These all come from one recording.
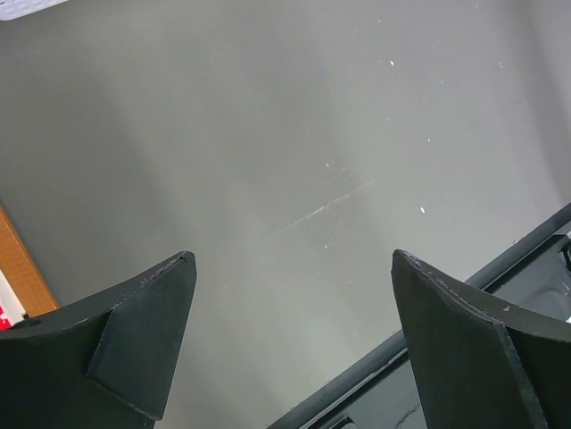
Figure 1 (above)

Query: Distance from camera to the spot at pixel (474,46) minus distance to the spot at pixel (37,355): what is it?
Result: 0.411 metres.
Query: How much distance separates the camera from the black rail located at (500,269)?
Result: Roughly 0.497 metres.
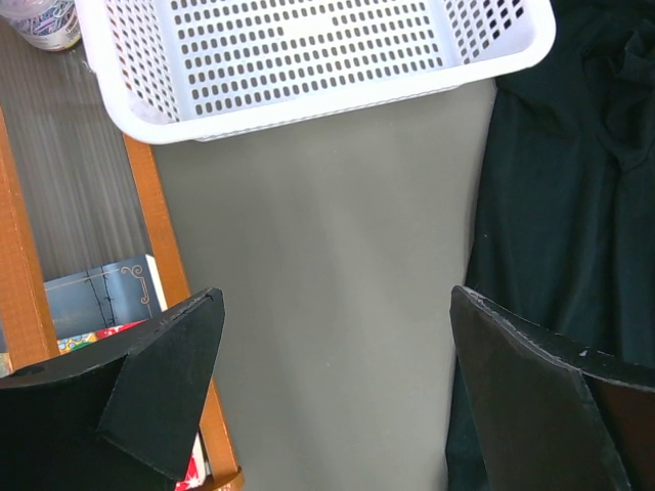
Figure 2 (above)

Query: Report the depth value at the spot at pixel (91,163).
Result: The spot at pixel (91,163) sits about 0.365 metres away.
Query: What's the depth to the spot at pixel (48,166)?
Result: Depth: 0.362 metres.
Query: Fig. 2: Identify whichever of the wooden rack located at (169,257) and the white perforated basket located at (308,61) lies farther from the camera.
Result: Looks like the white perforated basket.
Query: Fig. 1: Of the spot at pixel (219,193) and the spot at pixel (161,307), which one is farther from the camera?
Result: The spot at pixel (219,193) sits farther back.
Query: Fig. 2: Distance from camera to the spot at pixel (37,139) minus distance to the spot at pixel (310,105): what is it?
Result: About 0.070 metres further away.
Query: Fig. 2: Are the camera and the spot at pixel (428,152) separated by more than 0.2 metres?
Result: yes
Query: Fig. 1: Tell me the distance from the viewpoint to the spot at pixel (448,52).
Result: The depth is 0.455 metres.
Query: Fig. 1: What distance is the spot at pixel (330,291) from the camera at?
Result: 0.403 metres, roughly.
